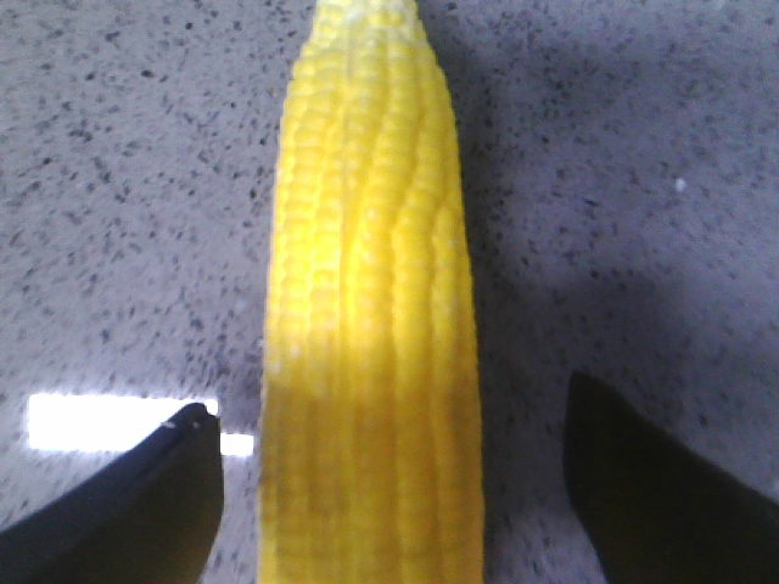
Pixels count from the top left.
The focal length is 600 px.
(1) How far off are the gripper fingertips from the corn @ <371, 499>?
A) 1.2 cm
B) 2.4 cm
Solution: A
